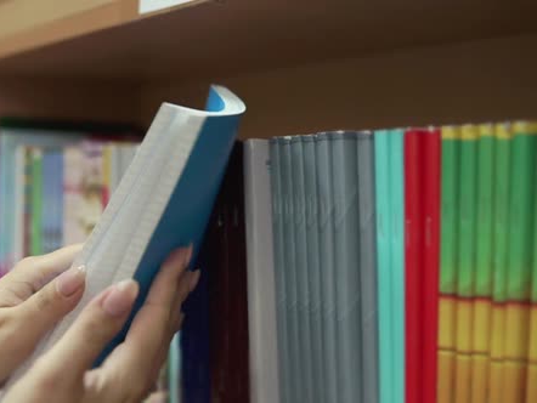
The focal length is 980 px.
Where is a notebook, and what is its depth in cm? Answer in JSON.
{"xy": [156, 203], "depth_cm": 50.6}
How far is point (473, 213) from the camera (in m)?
0.517
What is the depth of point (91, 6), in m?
0.664
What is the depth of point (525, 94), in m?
0.625
